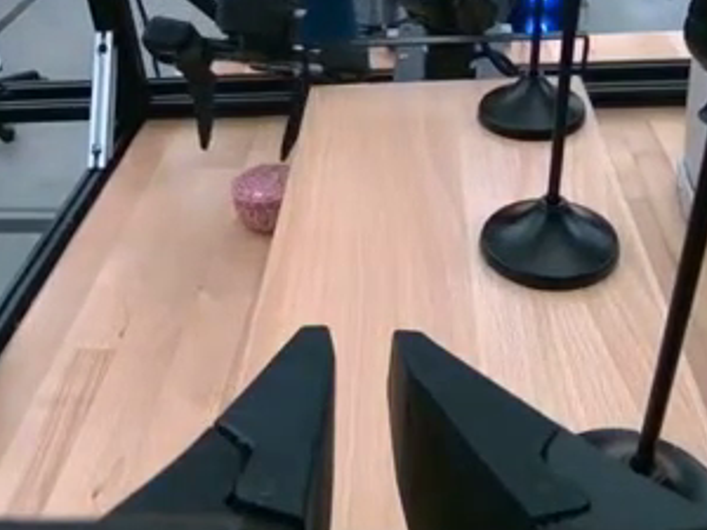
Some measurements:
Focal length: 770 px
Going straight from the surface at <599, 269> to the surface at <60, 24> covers 128.3 inches.
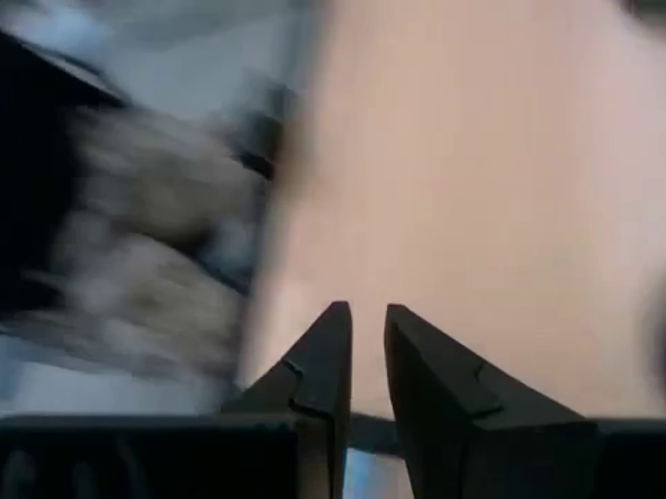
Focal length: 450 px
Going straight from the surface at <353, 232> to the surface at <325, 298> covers 2.3 inches.
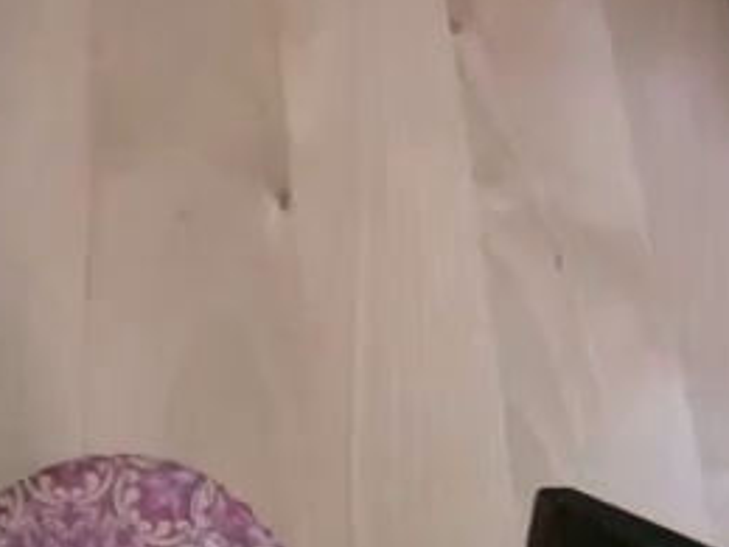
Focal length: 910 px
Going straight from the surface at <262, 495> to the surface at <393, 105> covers 4.3 inches.
